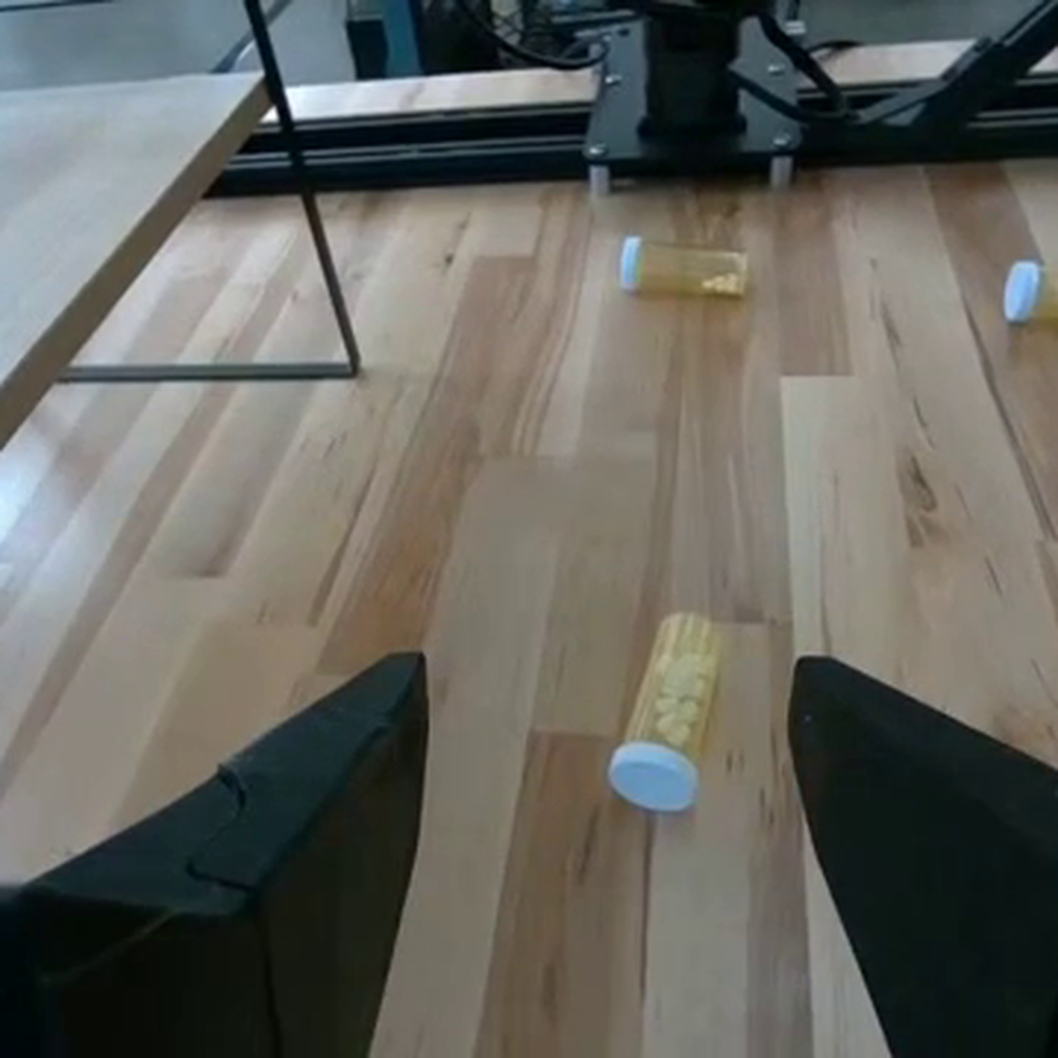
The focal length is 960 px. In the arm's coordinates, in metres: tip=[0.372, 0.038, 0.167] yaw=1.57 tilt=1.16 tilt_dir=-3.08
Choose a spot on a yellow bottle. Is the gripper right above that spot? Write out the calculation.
Yellow bottle: pixel (668, 706)
Spot straight below the gripper: below the picture
Gap right in the picture ≈ 0.009 m
Gap up in the picture ≈ 0.119 m
Picture right, in the arm's axes = (cos(yaw), sin(yaw)) = (cos(1.57), sin(1.57)) = (0.001, 1.000)
Picture up, in the arm's axes = (-sin(yaw), cos(yaw)) = (-1.000, 0.001)
Move = gap right × picture right + gap up × picture up = 0.009 × (0.001, 1.000) + 0.119 × (-1.000, 0.001) = (-0.119, 0.009) m
Target = tip + move = (0.372, 0.038) + (-0.119, 0.009) = (0.253, 0.047) m
Length of the move = √((-0.119)² + 0.009²) = 0.119 m
Lined up (within 0.02 m)? 0.119 ≥ 0.02, so no
